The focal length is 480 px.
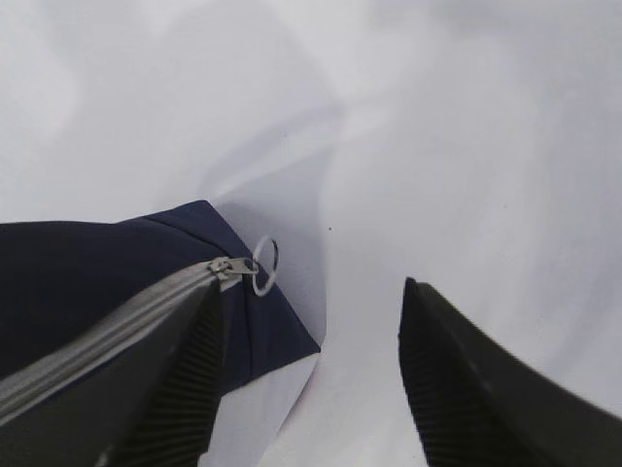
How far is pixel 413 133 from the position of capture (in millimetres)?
316

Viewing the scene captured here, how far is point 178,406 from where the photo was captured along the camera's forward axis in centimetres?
8.8

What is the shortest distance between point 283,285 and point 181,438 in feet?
0.779

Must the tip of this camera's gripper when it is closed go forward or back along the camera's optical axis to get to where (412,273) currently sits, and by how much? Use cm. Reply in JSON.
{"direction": "forward", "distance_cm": 18.7}

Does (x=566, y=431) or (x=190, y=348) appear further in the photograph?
(x=190, y=348)

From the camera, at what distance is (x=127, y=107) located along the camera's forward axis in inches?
14.53

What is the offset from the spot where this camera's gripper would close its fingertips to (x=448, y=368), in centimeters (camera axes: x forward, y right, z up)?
(-3.5, 2.5, -0.2)

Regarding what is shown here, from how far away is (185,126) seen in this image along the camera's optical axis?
1.169 ft

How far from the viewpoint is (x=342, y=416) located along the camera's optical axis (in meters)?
0.316

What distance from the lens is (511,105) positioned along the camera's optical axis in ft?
0.996

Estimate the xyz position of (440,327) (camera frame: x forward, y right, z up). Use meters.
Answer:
(0.093, 0.025, -0.022)

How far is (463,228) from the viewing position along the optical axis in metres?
0.303

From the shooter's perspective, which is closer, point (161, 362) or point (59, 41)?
point (161, 362)

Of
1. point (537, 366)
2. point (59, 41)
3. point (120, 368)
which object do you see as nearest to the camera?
point (120, 368)

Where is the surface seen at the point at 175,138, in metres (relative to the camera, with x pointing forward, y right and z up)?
(0.358, -0.103, 0.058)

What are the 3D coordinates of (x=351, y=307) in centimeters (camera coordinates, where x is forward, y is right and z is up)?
(31.8, 2.5, -6.2)

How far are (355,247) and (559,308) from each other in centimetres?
12.8

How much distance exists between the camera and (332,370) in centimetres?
32.0

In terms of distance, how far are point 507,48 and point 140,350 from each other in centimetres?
30.0

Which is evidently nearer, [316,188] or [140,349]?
[140,349]

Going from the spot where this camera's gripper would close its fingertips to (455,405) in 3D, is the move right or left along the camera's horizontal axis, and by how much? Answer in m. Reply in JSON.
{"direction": "right", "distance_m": 0.026}

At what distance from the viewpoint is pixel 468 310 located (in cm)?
29.8

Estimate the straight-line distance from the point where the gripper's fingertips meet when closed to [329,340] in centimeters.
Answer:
20.9

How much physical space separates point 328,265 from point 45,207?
0.762 ft

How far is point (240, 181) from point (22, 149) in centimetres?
19.1

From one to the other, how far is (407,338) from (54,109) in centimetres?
37.4

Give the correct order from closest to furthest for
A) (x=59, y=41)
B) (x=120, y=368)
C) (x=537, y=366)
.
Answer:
(x=120, y=368) < (x=537, y=366) < (x=59, y=41)
